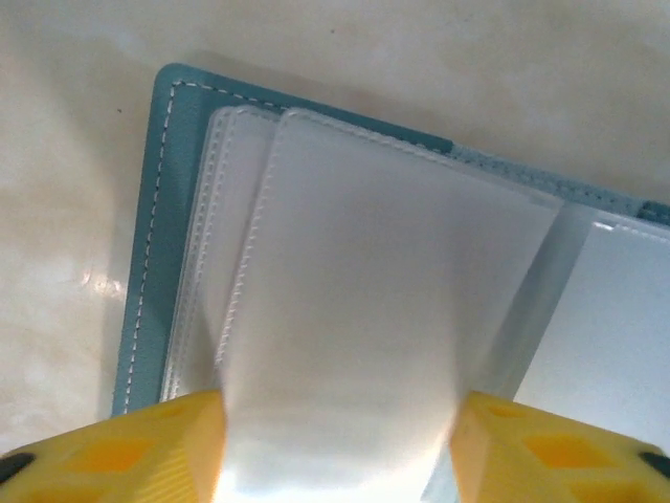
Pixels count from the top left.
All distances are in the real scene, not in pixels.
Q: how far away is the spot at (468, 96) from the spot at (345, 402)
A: approx. 73mm
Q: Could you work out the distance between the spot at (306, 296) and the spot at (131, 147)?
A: approx. 49mm
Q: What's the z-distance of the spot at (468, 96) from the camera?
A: approx. 85mm
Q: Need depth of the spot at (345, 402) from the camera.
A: approx. 96mm
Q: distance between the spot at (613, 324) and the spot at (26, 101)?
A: approx. 138mm
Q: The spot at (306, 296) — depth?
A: approx. 90mm
